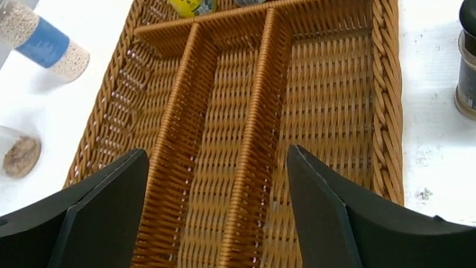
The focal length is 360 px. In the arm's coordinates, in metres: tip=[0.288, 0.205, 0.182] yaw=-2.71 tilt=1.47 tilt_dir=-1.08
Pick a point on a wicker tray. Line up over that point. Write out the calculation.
Wicker tray: pixel (214, 92)
Going straight down, the gripper lands at: (321, 233)
Gap right in the picture ≈ -0.089 m
Gap up in the picture ≈ 0.154 m
Picture right, in the arm's axes = (cos(yaw), sin(yaw)) = (cos(-2.71), sin(-2.71)) = (-0.908, -0.418)
Picture up, in the arm's axes = (-sin(yaw), cos(yaw)) = (0.418, -0.908)
Move = gap right × picture right + gap up × picture up = -0.089 × (-0.908, -0.418) + 0.154 × (0.418, -0.908) = (0.145, -0.103) m
New position = tip + move = (0.288, 0.205) + (0.145, -0.103) = (0.433, 0.102) m
Distance to move = √(0.145² + (-0.103)²) = 0.178 m
Lined up already (within 0.02 m)? 0.178 ≥ 0.02, so no
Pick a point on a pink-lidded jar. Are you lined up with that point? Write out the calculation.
Pink-lidded jar: pixel (4, 150)
Going straight down, the gripper lands at: (321, 233)
Gap right in the picture ≈ -0.383 m
Gap up in the picture ≈ 0.142 m
Picture right, in the arm's axes = (cos(yaw), sin(yaw)) = (cos(-2.71), sin(-2.71)) = (-0.908, -0.418)
Picture up, in the arm's axes = (-sin(yaw), cos(yaw)) = (0.418, -0.908)
Move = gap right × picture right + gap up × picture up = -0.383 × (-0.908, -0.418) + 0.142 × (0.418, -0.908) = (0.407, 0.031) m
New position = tip + move = (0.288, 0.205) + (0.407, 0.031) = (0.695, 0.236) m
Distance to move = √(0.407² + 0.031²) = 0.408 m
Lined up (within 0.02 m)? 0.408 ≥ 0.02, so no
